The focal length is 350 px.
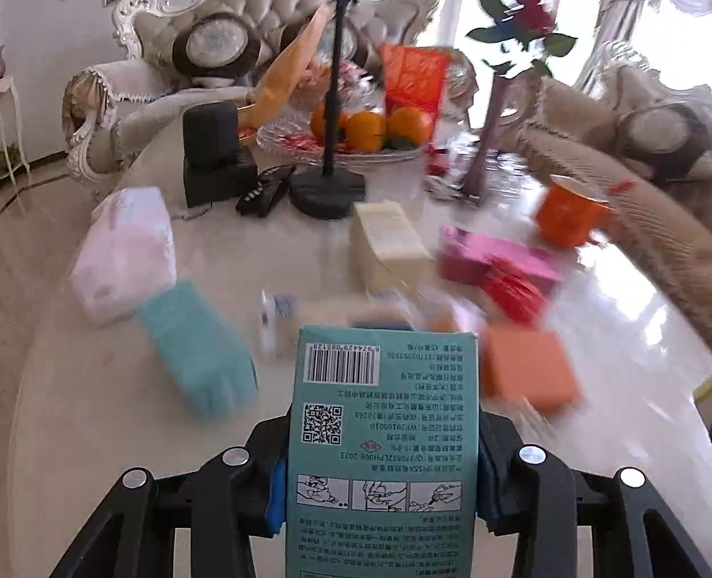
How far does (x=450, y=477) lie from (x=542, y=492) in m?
0.022

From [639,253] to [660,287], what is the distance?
11.5cm

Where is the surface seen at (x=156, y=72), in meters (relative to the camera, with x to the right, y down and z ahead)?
(-0.978, -1.046, 1.243)

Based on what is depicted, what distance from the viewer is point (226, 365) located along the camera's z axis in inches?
6.96

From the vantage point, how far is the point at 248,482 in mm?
71

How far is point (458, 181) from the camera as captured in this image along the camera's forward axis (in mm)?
486

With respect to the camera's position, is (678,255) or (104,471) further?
(678,255)

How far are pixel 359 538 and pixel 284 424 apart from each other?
0.119 ft

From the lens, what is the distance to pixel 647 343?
10.95 inches

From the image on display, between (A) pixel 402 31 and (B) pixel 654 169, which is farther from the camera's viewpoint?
(A) pixel 402 31

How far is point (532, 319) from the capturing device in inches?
10.18

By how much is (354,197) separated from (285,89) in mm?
299

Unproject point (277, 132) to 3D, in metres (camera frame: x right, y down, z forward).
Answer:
(-0.141, -0.277, 0.566)

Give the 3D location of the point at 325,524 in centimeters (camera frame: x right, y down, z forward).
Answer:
(-0.8, 5.5, 6.8)

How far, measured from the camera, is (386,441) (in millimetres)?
76

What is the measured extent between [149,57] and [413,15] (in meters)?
1.356

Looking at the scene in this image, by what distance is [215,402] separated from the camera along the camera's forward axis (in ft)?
0.624

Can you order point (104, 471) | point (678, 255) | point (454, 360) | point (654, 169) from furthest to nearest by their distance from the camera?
point (654, 169) > point (678, 255) > point (104, 471) > point (454, 360)

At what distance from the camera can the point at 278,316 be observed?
0.852 ft

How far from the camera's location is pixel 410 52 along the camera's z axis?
0.531 meters

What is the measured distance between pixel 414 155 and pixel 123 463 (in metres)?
0.531

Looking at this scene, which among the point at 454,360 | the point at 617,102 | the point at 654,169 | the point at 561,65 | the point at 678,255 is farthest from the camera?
the point at 561,65

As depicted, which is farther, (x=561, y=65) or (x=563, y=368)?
(x=561, y=65)
